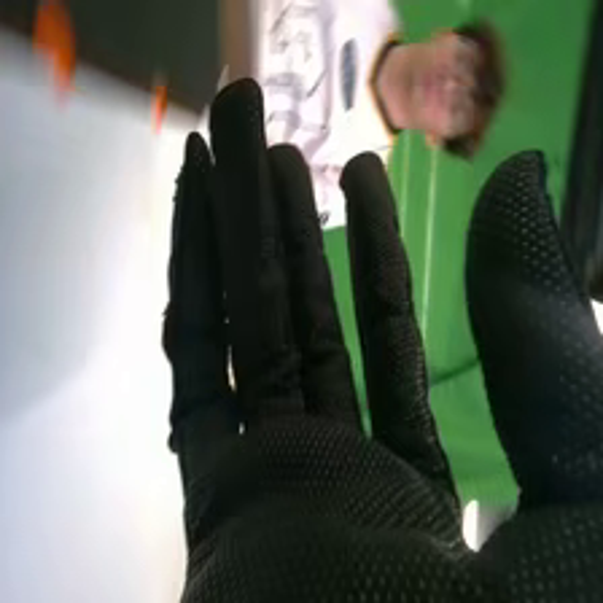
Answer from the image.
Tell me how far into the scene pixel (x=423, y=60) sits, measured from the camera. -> It's roughly 77.8 cm from the lens.
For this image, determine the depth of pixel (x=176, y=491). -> The depth is 28.6 cm.
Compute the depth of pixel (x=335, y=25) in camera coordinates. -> I'd estimate 85.7 cm.
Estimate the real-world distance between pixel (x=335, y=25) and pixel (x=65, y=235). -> approx 83.9 cm
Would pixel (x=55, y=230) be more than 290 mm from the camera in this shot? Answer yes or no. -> No
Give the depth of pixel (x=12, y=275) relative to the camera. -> About 13.6 cm.
